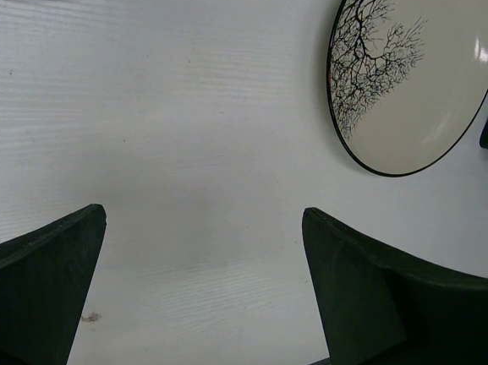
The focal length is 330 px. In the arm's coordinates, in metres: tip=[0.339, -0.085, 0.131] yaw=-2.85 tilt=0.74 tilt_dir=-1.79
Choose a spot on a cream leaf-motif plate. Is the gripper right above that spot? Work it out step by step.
Cream leaf-motif plate: at (408, 51)
Spot straight below the gripper: (146, 163)
Offset right in the image ≈ 0.243 m
Offset up in the image ≈ 0.089 m
Image right, in the arm's axes = (cos(yaw), sin(yaw)) = (cos(-2.85), sin(-2.85)) = (-0.958, -0.287)
Image up, in the arm's axes = (-sin(yaw), cos(yaw)) = (0.287, -0.958)
Move = offset right · image right + offset up · image up = 0.243 · (-0.958, -0.287) + 0.089 · (0.287, -0.958) = (-0.207, -0.155) m
New position = tip + move = (0.339, -0.085) + (-0.207, -0.155) = (0.132, -0.240) m
Length of the move = √((-0.207)² + (-0.155)²) = 0.259 m
Lined up (within 0.02 m)? 0.259 ≥ 0.02, so no
